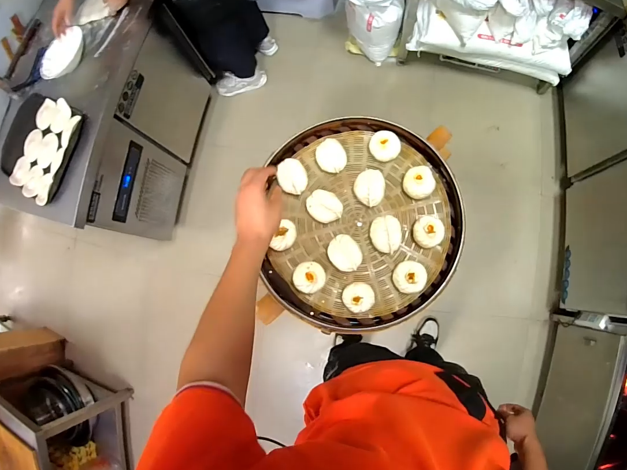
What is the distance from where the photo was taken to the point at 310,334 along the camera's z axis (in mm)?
1461

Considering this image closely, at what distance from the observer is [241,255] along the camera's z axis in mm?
531

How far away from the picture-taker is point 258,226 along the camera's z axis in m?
0.567

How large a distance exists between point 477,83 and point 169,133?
4.719 feet

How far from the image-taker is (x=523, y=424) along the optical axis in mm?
532

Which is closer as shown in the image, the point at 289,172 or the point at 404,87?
the point at 289,172

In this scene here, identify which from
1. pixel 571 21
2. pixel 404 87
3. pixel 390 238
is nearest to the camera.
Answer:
pixel 390 238

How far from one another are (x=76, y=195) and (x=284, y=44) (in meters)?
1.324

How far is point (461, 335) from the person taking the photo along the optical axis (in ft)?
4.521

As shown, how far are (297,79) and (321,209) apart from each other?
119.9 cm

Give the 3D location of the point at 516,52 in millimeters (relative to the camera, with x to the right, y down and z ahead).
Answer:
(824, -761, 1160)

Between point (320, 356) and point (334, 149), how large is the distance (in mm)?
1039

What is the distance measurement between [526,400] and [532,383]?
0.087 metres

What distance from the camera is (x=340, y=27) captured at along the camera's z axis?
1639 millimetres

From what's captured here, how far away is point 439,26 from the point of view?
1224 mm

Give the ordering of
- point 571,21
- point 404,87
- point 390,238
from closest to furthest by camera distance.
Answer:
point 390,238 → point 571,21 → point 404,87

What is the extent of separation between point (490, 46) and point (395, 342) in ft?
4.258

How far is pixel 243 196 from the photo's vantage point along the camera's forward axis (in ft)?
1.969

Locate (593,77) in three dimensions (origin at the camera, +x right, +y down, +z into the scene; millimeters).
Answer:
(1191, -680, 1066)

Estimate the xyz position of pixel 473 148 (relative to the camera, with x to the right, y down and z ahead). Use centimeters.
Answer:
(71.6, -39.2, 145.8)

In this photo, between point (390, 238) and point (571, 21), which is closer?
point (390, 238)

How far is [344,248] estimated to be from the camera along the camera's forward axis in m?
0.681

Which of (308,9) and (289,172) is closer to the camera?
(289,172)
